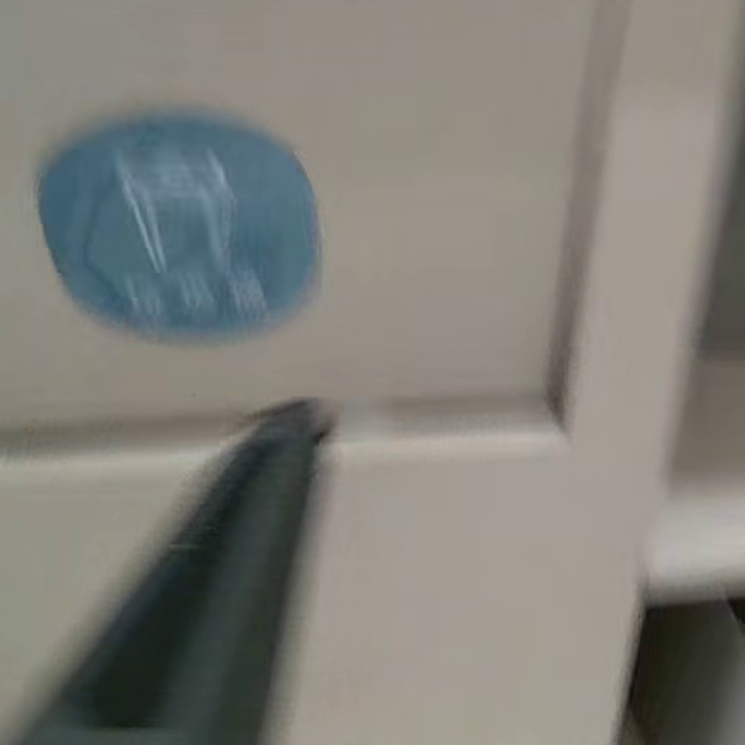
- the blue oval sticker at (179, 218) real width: 99 millimeters
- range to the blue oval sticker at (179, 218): 376 millimeters
